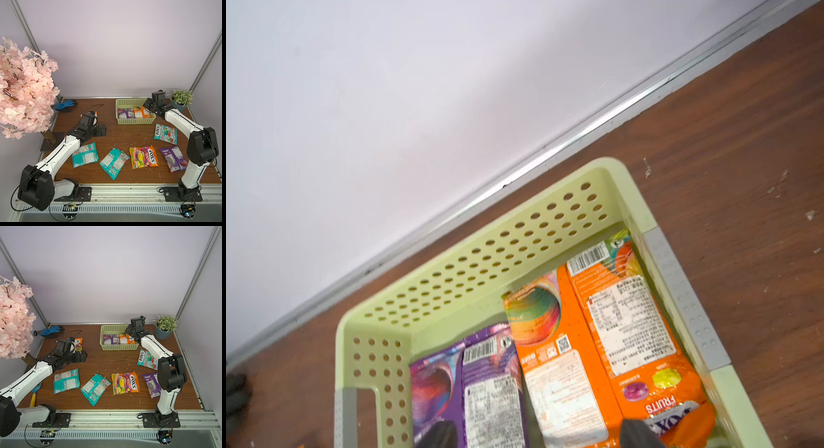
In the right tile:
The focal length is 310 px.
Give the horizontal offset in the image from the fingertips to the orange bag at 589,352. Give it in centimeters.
5.3 cm right, roughly.

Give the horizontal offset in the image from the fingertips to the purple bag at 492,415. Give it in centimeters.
2.3 cm left, roughly.

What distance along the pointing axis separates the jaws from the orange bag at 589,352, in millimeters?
Looks like 124 mm.

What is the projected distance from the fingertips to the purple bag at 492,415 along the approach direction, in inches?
Still 4.4 in.

